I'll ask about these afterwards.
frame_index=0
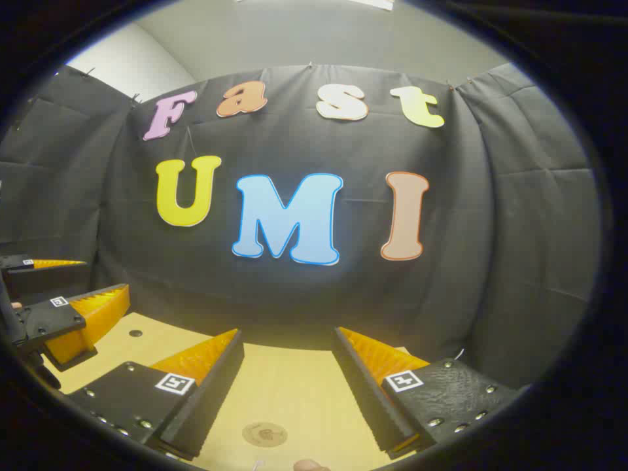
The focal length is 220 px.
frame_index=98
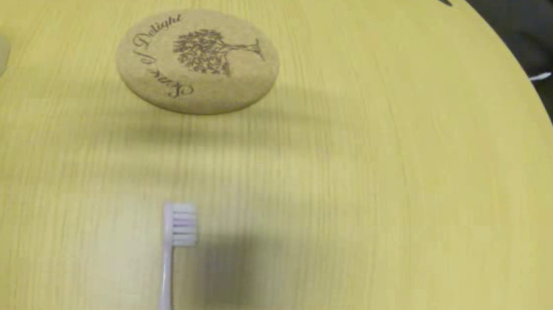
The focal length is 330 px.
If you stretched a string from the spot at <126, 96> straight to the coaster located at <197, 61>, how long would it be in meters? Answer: 0.049m
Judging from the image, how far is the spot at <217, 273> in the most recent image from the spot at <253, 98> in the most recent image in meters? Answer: It's about 0.112m.
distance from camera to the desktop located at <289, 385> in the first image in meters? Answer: The camera is 0.414m from the desktop located at <289, 385> in the first image.
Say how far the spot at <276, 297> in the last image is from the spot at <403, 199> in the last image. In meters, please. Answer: Around 0.103m.
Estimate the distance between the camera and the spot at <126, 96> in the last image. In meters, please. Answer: Roughly 0.174m.
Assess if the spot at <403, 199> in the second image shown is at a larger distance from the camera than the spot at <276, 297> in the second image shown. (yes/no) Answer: yes
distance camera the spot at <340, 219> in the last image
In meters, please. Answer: I'd estimate 0.174m.
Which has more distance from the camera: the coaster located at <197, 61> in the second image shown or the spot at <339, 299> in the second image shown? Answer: The more distant is the coaster located at <197, 61> in the second image shown.
